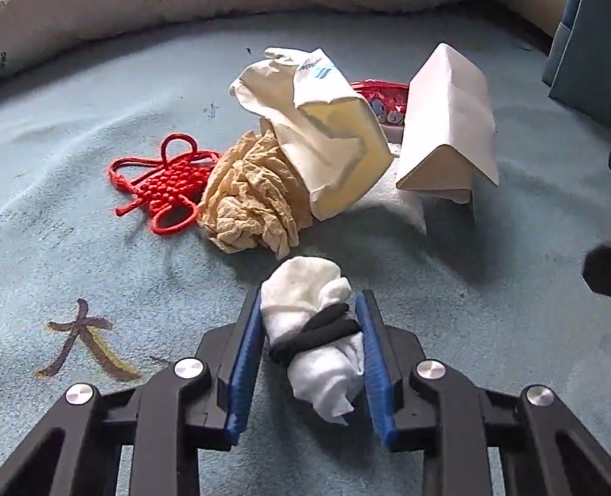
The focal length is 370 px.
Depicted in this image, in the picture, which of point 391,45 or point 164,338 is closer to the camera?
point 164,338

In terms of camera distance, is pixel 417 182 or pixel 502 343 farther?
pixel 417 182

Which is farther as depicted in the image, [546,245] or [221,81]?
[221,81]

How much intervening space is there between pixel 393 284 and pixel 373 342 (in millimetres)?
60

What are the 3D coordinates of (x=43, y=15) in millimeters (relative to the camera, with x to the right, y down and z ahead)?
(-274, -230, 243)

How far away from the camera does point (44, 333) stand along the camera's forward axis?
0.120 metres

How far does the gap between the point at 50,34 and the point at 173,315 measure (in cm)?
35.5

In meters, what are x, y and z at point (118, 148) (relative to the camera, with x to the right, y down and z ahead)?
(-0.116, -0.059, 0.197)

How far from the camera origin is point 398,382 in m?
0.080

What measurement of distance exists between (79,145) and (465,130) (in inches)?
8.80

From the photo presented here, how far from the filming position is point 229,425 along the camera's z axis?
0.229ft

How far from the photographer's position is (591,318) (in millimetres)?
139

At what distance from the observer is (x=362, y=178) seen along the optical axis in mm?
153

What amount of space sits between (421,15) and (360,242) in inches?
18.18

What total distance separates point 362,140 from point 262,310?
0.079 m

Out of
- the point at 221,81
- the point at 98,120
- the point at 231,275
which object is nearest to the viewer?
the point at 231,275

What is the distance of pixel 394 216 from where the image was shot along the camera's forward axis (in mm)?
175

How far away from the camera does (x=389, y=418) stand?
0.240ft

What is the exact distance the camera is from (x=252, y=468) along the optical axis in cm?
10.1

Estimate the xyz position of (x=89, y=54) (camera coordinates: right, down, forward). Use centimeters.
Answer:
(-23.7, -20.3, 30.3)

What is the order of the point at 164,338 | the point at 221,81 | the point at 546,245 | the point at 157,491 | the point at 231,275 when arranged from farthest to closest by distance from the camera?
the point at 221,81 → the point at 546,245 → the point at 231,275 → the point at 164,338 → the point at 157,491

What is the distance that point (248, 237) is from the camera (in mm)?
144

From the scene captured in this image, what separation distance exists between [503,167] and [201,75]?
23.9 centimetres
